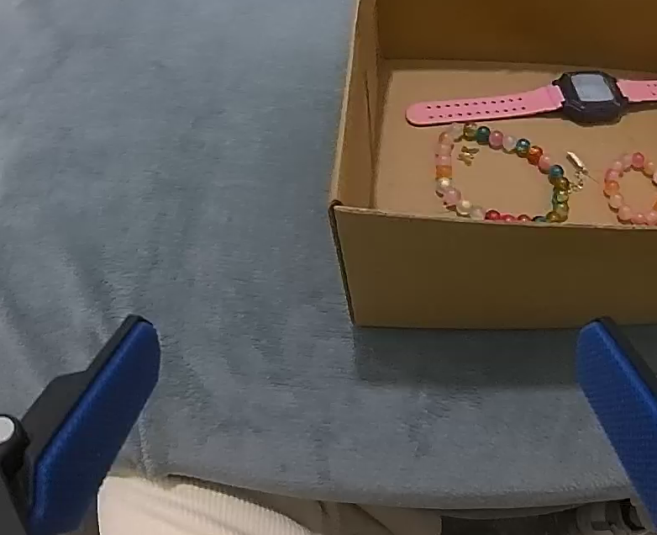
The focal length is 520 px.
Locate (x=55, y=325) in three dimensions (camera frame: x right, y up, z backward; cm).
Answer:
(-16.9, -4.2, -29.1)

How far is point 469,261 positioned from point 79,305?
23.2cm

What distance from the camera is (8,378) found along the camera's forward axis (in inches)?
11.04

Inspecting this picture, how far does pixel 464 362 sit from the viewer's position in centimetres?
26.3

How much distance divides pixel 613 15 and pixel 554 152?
0.12 metres

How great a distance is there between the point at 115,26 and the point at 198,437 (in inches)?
14.80

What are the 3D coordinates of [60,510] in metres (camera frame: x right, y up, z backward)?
(-0.042, -0.040, -0.068)

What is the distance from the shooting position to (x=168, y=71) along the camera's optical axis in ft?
1.27

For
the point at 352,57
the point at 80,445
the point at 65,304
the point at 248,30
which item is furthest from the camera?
the point at 248,30

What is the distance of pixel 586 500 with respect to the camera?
0.23 meters

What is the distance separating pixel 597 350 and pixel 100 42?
47.1cm

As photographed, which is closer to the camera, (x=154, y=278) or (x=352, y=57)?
(x=352, y=57)

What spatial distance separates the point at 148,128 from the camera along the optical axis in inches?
14.18

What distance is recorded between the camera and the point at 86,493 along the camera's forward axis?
77 mm

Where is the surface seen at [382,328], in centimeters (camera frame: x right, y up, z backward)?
(2.9, -3.3, -27.7)

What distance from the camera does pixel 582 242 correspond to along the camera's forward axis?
0.18m

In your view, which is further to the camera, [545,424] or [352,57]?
[545,424]

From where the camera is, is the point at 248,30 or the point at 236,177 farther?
the point at 248,30

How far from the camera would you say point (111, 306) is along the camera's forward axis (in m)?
0.29

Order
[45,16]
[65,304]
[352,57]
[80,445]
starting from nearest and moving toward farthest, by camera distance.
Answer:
1. [80,445]
2. [352,57]
3. [65,304]
4. [45,16]

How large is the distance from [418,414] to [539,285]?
93 mm

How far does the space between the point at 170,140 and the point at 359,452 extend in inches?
9.64

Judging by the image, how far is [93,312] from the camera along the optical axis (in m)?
0.29
